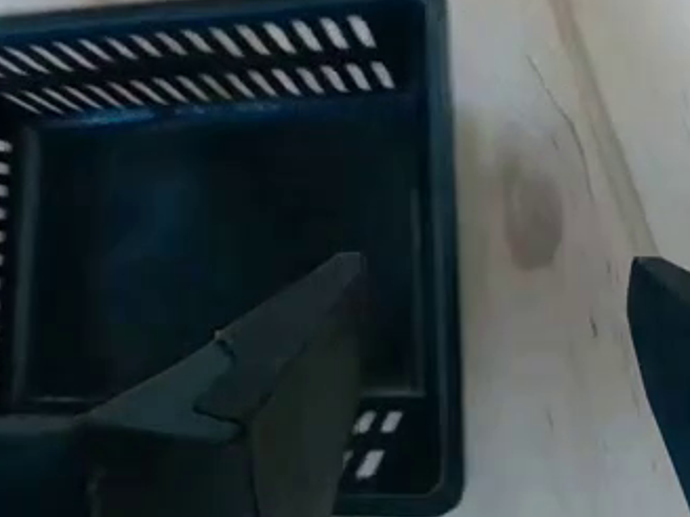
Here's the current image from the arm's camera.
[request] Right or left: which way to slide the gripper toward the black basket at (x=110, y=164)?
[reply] Easy: left.
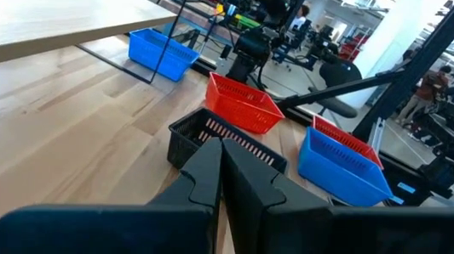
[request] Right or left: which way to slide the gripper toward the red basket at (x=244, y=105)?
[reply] Easy: right.
